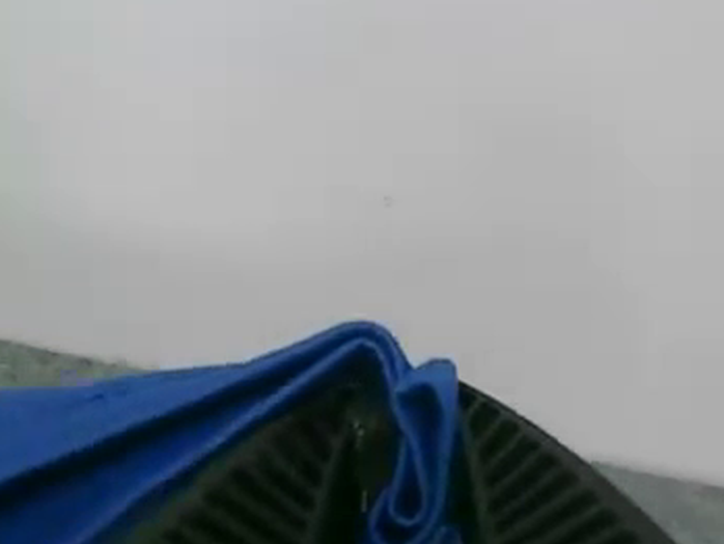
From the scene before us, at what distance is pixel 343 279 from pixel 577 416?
0.154 m

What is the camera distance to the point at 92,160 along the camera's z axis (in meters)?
0.411

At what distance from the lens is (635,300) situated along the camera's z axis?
1.443 ft

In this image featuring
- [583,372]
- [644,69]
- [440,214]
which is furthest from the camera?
[583,372]

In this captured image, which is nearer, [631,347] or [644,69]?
[644,69]

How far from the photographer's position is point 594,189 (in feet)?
1.312

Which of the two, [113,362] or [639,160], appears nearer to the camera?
[639,160]

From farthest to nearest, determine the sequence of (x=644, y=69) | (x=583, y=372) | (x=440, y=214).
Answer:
(x=583, y=372), (x=440, y=214), (x=644, y=69)

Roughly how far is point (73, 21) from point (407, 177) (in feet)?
0.474

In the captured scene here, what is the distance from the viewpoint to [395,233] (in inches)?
16.76

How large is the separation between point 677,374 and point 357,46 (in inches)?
9.44

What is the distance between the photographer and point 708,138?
376 millimetres

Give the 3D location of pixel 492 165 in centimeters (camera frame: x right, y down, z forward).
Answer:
(5.6, -4.6, 39.7)

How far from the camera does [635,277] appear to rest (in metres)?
0.430

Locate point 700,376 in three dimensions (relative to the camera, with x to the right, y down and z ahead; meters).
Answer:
(0.174, 0.055, 0.470)

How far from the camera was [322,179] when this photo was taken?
410 mm

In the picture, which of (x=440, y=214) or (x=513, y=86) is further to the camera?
(x=440, y=214)

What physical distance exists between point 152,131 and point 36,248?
0.087 metres

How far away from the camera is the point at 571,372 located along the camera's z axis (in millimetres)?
476

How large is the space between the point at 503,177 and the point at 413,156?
4.0 cm

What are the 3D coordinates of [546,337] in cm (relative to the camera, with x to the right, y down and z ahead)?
(9.2, 3.3, 46.2)

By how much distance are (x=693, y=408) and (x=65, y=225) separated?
1.064 feet

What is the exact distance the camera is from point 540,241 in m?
0.421
